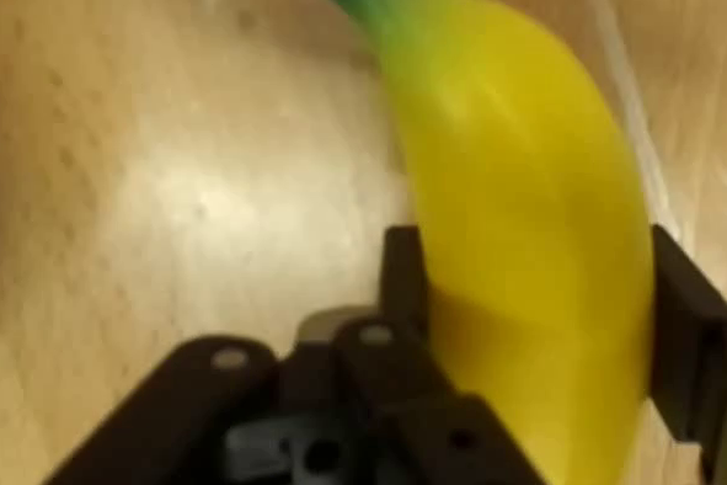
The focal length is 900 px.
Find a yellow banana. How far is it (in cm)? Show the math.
Location: (532, 216)
Edge pixels: (416, 211), (619, 130)
Size in pixels = √((619 − 416)² + (211 − 130)²) = 219 px
Actual size ≈ 3.4 cm
Distance = focal length × actual size ÷ size in pixels = 900 × 3.4 ÷ 219 = 14.0 cm
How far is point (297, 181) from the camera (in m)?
0.183
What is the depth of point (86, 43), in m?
0.171
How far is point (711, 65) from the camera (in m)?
0.167
